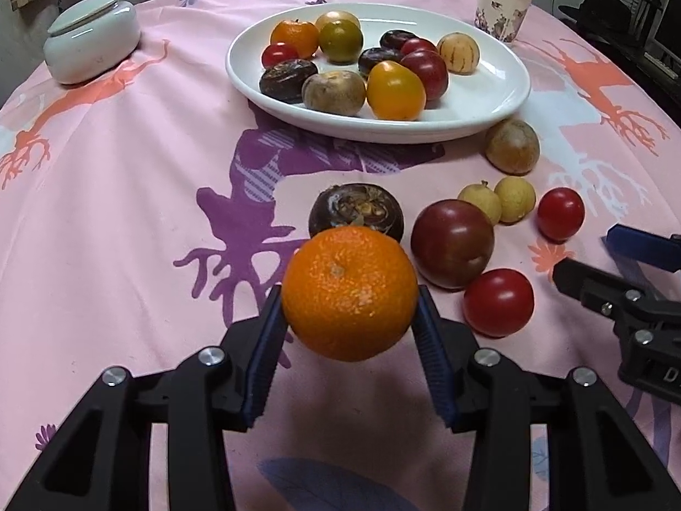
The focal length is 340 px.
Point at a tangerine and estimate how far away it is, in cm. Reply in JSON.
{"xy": [297, 33], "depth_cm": 26.6}
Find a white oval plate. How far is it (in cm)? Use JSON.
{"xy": [478, 100], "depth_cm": 25.3}
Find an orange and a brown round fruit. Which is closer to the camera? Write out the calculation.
Orange: at (349, 294), depth ≈ 9.5 cm
Brown round fruit: at (511, 143), depth ≈ 19.8 cm
Compare the depths: 9.5 < 19.8
Closer: orange
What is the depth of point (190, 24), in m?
0.360
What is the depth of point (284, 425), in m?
0.112
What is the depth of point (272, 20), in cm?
29.9
